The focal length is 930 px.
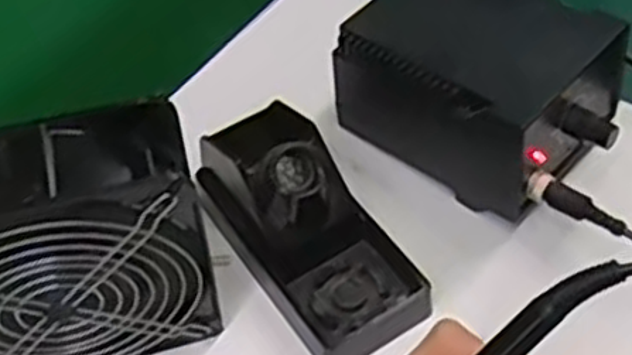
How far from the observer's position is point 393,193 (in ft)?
1.89

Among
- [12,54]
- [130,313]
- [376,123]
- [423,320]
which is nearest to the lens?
[130,313]

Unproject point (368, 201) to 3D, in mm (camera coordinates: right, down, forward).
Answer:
(33, 15, 575)

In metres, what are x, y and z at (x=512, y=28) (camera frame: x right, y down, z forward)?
(0.116, -0.087, 0.540)

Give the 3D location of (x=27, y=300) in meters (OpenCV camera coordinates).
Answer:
(-0.134, 0.057, 0.435)

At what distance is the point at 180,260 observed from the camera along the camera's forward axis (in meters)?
0.45

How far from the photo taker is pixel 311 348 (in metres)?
0.51

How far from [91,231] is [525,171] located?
0.26m

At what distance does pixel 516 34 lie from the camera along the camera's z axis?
21.16 inches

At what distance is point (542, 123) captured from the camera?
0.54 metres

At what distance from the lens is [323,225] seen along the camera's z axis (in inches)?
20.21

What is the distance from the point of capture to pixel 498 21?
54.5 centimetres

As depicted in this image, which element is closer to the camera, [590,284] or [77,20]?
[590,284]

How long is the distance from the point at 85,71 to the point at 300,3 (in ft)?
0.75

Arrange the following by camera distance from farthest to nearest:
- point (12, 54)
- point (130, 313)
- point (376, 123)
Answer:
point (12, 54)
point (376, 123)
point (130, 313)

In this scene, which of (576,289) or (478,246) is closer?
(576,289)

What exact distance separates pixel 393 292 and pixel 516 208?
0.287ft

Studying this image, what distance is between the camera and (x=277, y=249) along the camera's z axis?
1.685 ft

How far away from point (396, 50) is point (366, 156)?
82 mm

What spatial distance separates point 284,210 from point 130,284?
0.10 m

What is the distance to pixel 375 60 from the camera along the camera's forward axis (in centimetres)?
54.8

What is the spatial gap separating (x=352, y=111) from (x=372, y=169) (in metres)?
0.04

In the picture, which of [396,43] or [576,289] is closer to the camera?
[576,289]
